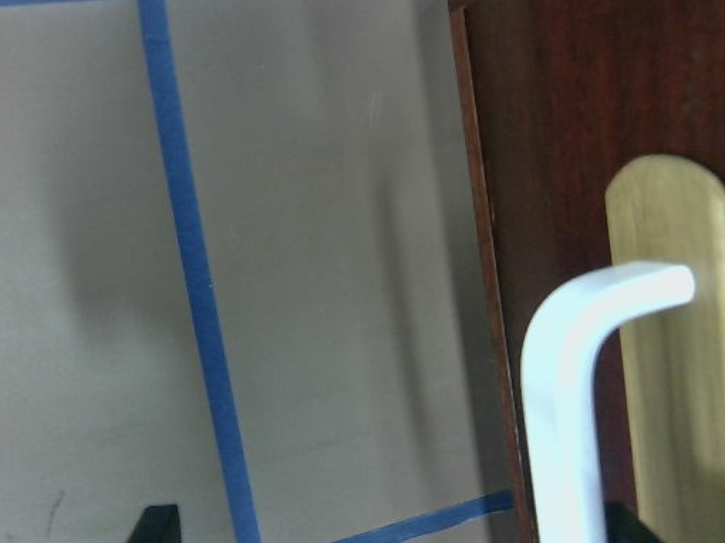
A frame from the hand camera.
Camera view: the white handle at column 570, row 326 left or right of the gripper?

right

